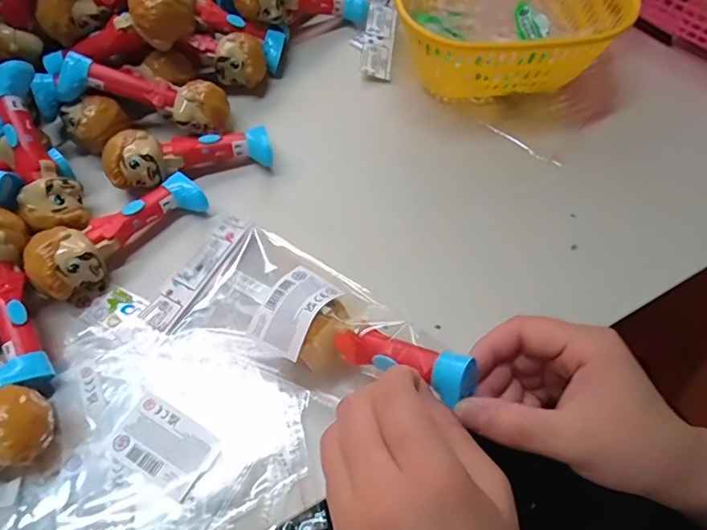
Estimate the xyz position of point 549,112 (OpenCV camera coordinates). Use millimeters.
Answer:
(181, -141, 446)

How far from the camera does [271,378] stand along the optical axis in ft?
1.022

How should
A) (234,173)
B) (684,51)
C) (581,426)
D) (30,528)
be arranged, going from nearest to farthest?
(581,426) < (30,528) < (234,173) < (684,51)

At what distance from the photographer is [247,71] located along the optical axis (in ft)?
1.369

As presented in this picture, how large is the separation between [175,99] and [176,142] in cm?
3.9

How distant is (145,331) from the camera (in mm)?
328

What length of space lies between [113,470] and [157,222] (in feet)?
0.568

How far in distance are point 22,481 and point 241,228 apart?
0.663ft

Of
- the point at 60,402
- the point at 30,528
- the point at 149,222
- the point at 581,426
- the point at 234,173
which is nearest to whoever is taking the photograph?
the point at 581,426

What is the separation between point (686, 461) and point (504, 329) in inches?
3.99

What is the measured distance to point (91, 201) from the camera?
389 mm

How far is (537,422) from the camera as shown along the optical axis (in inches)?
9.37

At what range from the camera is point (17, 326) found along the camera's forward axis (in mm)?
301

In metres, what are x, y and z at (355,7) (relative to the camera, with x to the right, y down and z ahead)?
(0.002, -0.251, 0.471)

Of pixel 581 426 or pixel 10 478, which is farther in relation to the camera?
pixel 10 478

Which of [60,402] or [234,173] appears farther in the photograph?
[234,173]

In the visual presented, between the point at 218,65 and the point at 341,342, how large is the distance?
0.907 feet

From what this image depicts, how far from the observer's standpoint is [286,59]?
0.469 m

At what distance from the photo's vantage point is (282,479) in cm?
28.4

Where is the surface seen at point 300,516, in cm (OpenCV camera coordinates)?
(-3.0, 14.4, 27.6)

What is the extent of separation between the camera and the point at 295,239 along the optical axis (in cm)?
37.3

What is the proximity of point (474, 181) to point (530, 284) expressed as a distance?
0.116 m

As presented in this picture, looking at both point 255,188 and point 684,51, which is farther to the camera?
point 684,51
